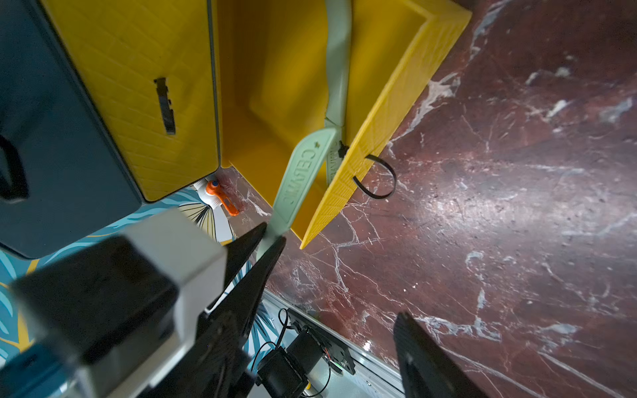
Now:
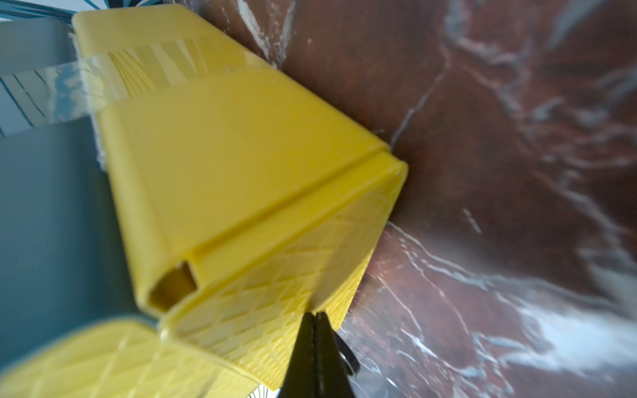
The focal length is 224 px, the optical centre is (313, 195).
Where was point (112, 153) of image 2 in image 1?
out of view
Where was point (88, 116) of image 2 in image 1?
out of view
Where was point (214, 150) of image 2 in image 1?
out of view
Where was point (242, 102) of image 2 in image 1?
out of view
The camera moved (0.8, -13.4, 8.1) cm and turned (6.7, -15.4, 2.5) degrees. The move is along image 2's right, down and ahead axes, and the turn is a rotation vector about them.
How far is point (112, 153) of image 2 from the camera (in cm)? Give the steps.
Same point in image 1: out of view, so can't triangulate
Depth ≈ 6.0 cm
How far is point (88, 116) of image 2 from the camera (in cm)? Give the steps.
Same point in image 1: out of view, so can't triangulate
Depth ≈ 7.1 cm
